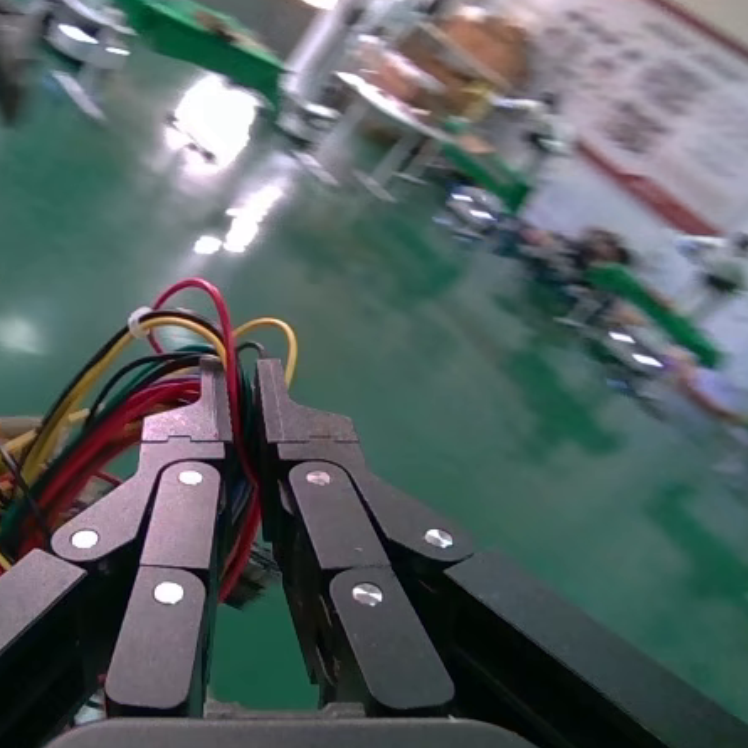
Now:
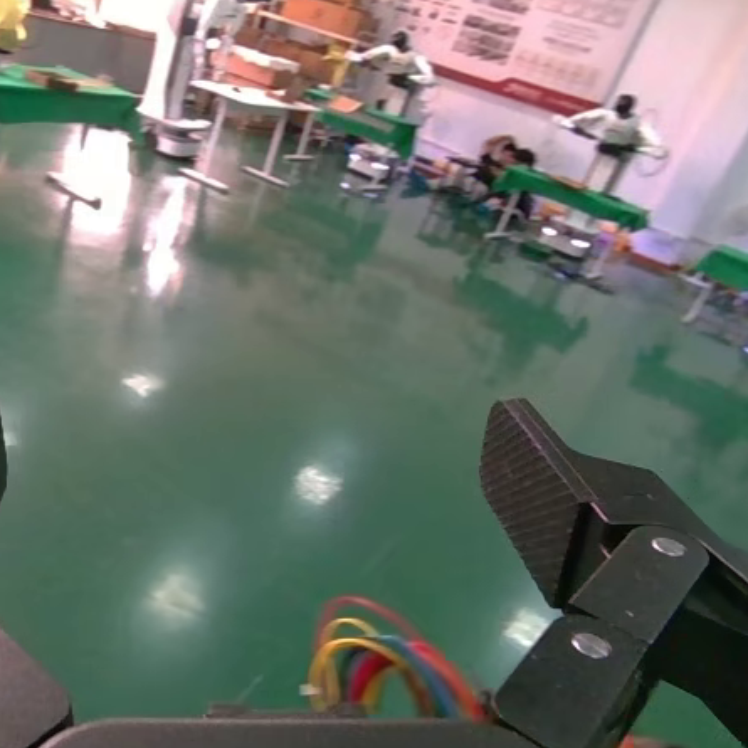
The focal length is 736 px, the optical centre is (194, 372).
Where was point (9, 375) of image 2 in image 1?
[87, 295]
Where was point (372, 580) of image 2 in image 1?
hidden
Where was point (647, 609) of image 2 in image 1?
on the gripper
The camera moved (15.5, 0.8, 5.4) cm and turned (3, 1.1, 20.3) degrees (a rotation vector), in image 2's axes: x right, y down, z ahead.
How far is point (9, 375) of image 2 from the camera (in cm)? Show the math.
Match in image 1: (87, 295)
Lens distortion: small
Corrected for the turn = (87, 295) rotated by (-3, -1.1, -20.3) degrees = (60, 377)
Disparity in x = 60 − 9 = 51 px
Pixels from centre = 60 − 194 = -134 px
Depth = (focal length × move right − pixels from centre × move ahead) ÷ disparity = (736 × 15.5 − (-134) × 5.4) ÷ 51 = (11408 − (-723.6)) ÷ 51 = 12131.6 ÷ 51 = 237.9 cm
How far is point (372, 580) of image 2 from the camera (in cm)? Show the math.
Match in image 1: hidden, so can't triangulate
Estimated depth ≈ 191.7 cm
